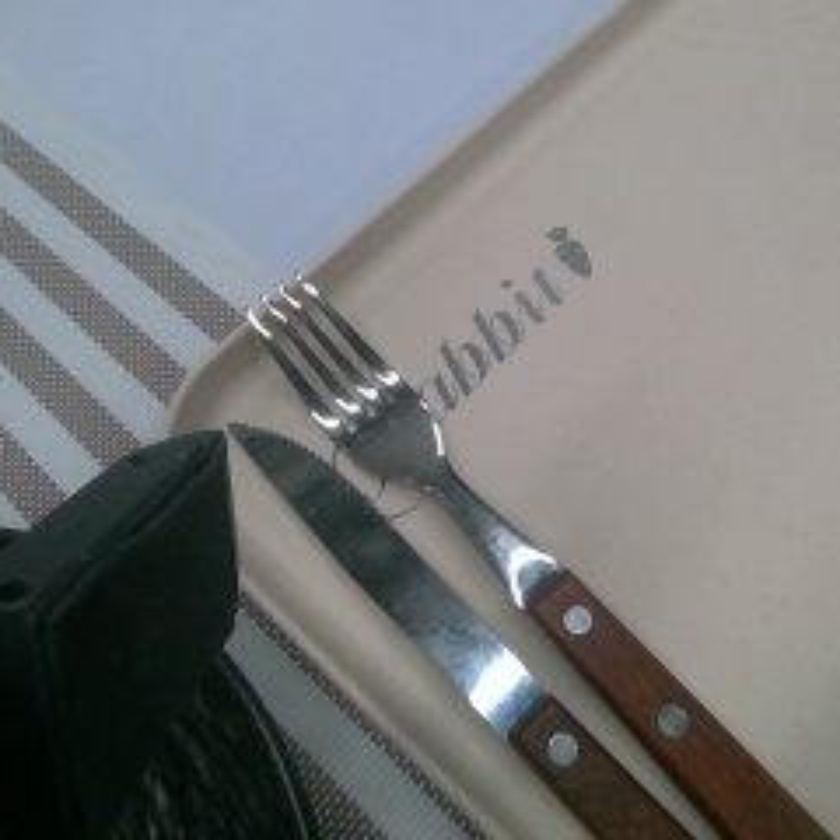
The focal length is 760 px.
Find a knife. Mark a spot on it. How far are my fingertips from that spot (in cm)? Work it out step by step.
Where the fingertips would meet: pixel (552, 470), depth ~ 11.4 cm
Knife: pixel (530, 719), depth ~ 15.7 cm
Ahead = object depth - fingertip depth = 15.7 - 11.4 = 4.3 cm
Right of the fingertips ~ -0.1 cm
Down from the fingertips ~ 5.4 cm
Distance = sqrt(ahead**2 + right**2 + down**2) = sqrt(4.3**2 + (-0.1)**2 + 5.4**2) = 6.9 cm
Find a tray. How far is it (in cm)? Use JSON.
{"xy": [827, 229], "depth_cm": 21.8}
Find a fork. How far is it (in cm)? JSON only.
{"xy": [365, 407], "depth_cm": 20.2}
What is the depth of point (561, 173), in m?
0.235
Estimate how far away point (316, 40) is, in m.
0.281
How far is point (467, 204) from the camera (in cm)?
23.2
